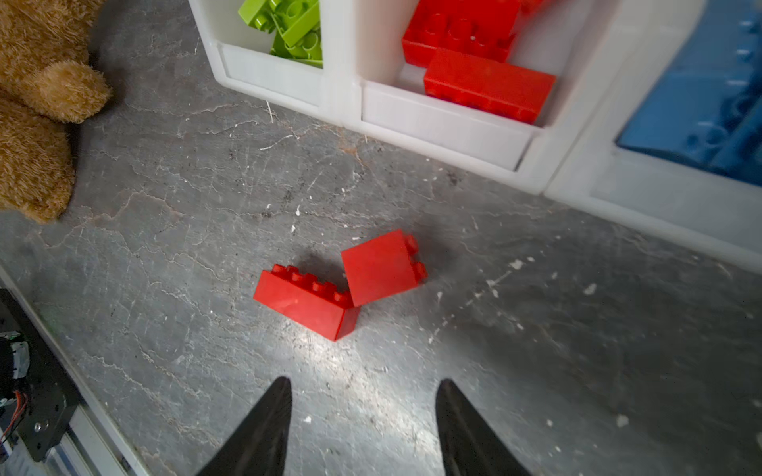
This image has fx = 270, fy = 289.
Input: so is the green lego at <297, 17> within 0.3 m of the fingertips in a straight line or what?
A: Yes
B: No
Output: A
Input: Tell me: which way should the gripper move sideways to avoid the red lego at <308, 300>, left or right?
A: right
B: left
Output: A
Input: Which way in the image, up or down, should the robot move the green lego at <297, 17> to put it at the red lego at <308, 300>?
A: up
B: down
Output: B
